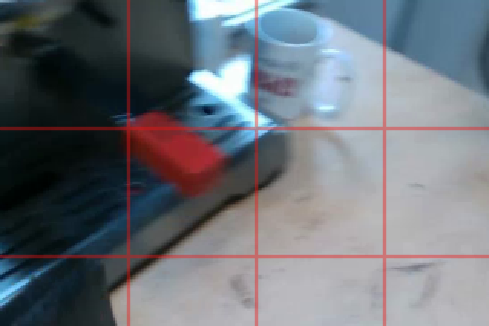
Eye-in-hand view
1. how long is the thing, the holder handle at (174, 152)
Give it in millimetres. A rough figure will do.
51 mm
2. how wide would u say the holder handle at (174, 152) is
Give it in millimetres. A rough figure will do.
27 mm
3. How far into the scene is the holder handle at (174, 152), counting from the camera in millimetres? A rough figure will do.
247 mm
